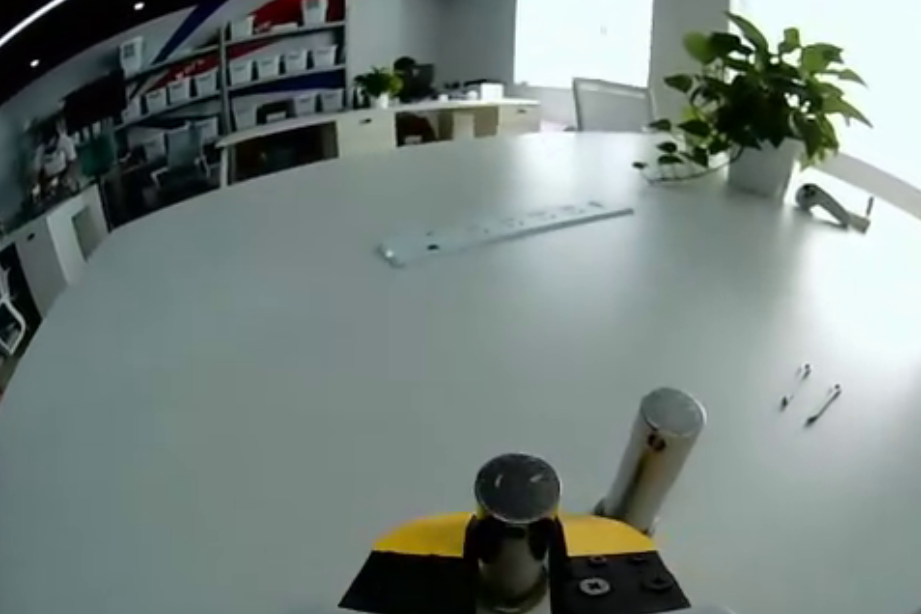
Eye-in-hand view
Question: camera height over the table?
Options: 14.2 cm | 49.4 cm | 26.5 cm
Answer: 14.2 cm

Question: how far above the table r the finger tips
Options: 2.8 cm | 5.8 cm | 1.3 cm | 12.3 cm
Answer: 2.8 cm

